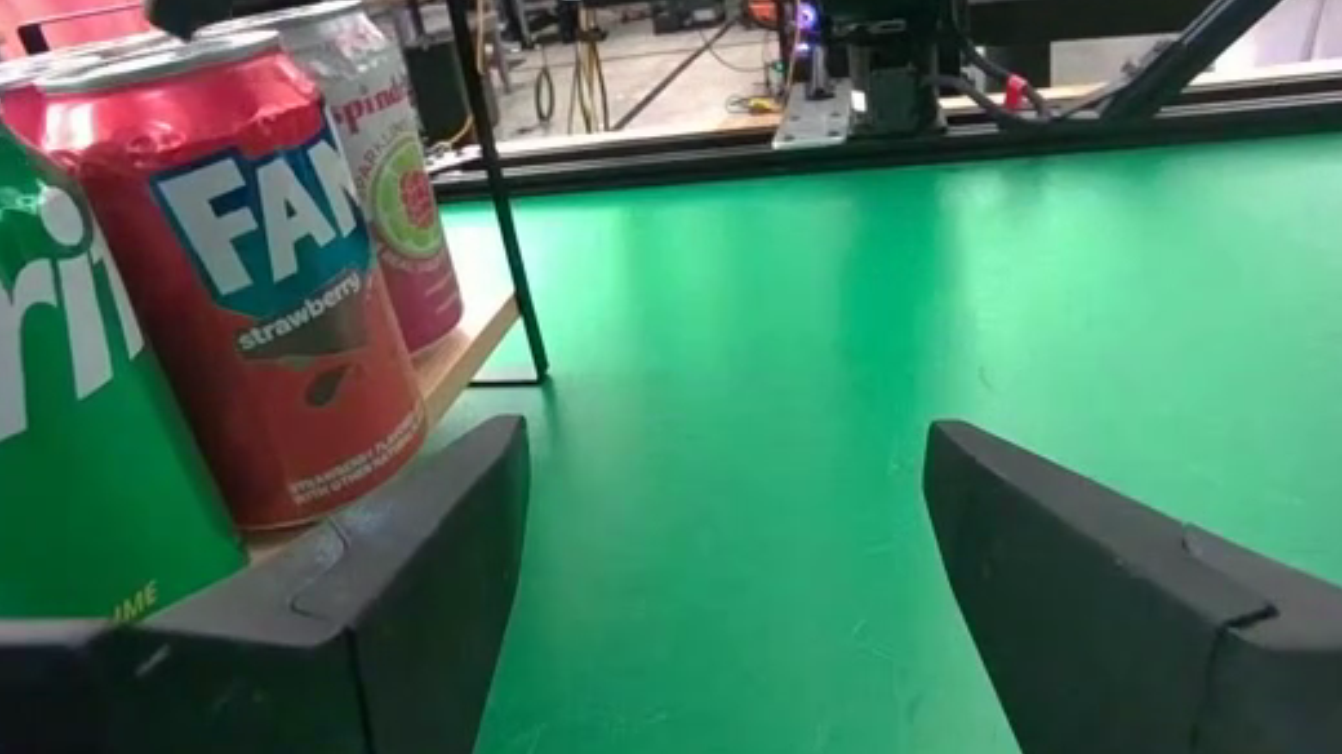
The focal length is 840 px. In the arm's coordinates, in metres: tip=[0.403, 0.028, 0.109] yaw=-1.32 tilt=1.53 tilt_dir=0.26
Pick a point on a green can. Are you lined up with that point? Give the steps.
Green can: at (21, 504)
Going straight down, the gripper lands: below the image
Offset right in the image ≈ -0.119 m
Offset up in the image ≈ 0.023 m
Image right, in the arm's axes = (cos(yaw), sin(yaw)) = (cos(-1.32), sin(-1.32)) = (0.248, -0.969)
Image up, in the arm's axes = (-sin(yaw), cos(yaw)) = (0.969, 0.248)
Move = offset right × image right + offset up × image up = -0.119 × (0.248, -0.969) + 0.023 × (0.969, 0.248) = (-0.007, 0.121) m
Goal = tip + move = (0.403, 0.028) + (-0.007, 0.121) = (0.396, 0.149) m
Distance to move = √((-0.007)² + 0.121²) = 0.121 m
Lined up (within 0.02 m)? 0.121 ≥ 0.02, so no
